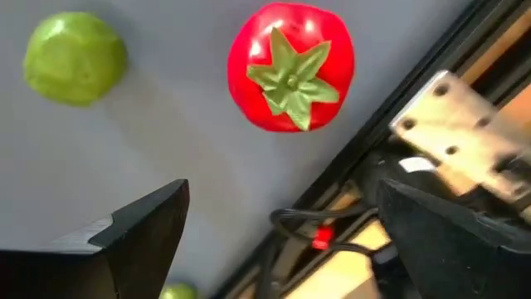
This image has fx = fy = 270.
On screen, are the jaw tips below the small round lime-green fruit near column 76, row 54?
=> Yes.
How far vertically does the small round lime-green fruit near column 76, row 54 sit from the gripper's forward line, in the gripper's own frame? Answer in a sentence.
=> Measured in the wrist cam image, the small round lime-green fruit near column 76, row 54's vertical distance from the end effector's aim line is 5.3 centimetres up.
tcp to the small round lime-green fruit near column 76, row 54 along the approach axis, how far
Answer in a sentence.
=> The axial distance from the jaws to the small round lime-green fruit near column 76, row 54 is 4.7 centimetres.
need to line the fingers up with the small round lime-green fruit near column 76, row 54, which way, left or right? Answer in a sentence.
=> To grasp the small round lime-green fruit near column 76, row 54, the jaws have to slide left.
